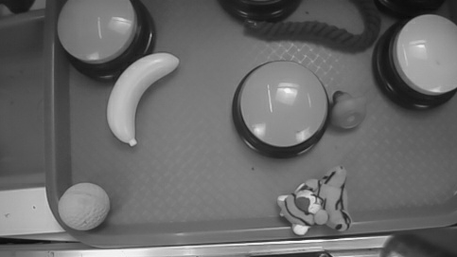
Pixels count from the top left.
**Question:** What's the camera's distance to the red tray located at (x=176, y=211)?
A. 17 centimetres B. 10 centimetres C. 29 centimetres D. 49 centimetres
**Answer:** C. 29 centimetres

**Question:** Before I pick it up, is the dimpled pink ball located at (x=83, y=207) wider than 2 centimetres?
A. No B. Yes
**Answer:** B. Yes

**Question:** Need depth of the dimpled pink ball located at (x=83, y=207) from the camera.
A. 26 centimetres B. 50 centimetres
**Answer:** A. 26 centimetres

